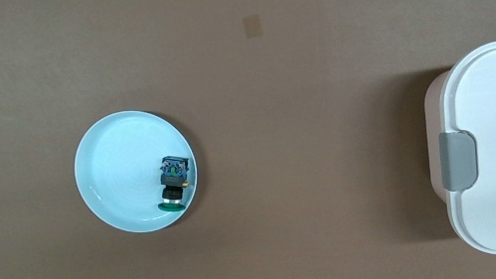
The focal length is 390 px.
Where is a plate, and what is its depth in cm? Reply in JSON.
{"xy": [120, 154], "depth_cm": 58.3}
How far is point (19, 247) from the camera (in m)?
0.62
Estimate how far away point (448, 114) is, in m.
0.41
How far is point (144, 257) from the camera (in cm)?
61.3
